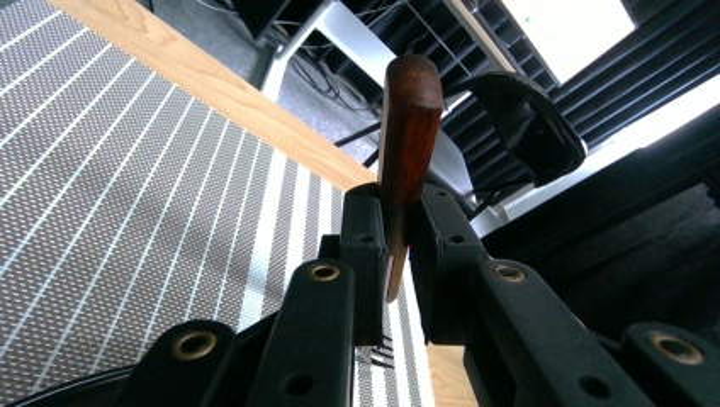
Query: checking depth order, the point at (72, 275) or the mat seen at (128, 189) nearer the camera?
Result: The point at (72, 275)
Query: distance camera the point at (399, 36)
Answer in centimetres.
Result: Around 179.9 cm
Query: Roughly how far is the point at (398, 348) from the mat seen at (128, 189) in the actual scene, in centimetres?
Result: Around 19.0 cm
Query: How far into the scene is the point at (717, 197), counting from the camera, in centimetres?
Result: Around 126.1 cm
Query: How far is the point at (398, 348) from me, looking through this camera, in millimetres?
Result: Around 252 mm
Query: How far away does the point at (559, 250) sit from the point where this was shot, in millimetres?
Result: Around 1478 mm
